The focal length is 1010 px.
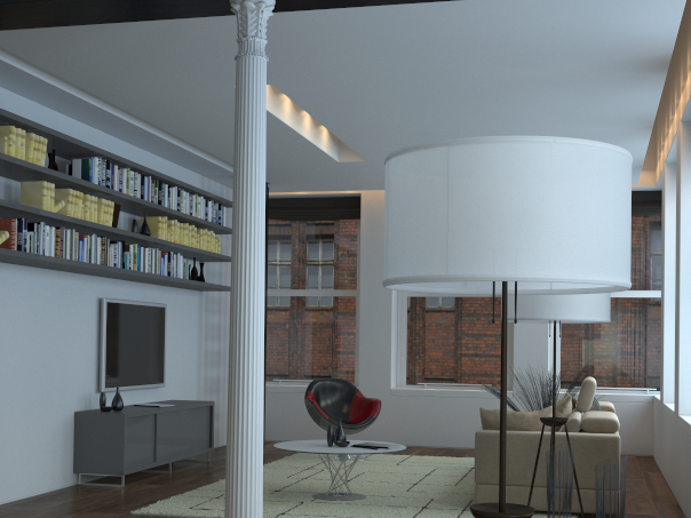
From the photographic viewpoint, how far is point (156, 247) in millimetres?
9385

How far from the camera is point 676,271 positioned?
8.27 m

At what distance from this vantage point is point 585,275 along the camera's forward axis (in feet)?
8.51

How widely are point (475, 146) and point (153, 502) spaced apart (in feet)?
18.1

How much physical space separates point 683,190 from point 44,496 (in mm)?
5500

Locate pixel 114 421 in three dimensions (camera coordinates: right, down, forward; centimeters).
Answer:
(-187, 132, 817)

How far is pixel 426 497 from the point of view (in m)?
7.71

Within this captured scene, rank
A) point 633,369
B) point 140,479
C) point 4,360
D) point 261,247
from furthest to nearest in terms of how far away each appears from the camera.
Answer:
1. point 633,369
2. point 140,479
3. point 4,360
4. point 261,247

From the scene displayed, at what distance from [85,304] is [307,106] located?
2519mm

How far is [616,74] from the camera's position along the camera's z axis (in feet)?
22.3

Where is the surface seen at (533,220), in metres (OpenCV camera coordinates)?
(0.47, -0.10, 2.57)

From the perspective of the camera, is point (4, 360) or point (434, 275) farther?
point (4, 360)

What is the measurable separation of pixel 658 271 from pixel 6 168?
7546mm

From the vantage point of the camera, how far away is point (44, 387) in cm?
782

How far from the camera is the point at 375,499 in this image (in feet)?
24.9

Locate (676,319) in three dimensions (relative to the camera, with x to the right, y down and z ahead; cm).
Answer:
(268, 49, 819)

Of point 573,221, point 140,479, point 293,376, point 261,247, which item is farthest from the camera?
point 293,376

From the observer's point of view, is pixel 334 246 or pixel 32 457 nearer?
pixel 32 457

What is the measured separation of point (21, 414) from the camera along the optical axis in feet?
24.6

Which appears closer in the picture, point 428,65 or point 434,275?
point 434,275

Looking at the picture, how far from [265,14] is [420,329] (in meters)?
7.50

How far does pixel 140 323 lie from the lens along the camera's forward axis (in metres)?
9.35

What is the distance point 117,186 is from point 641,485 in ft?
16.8
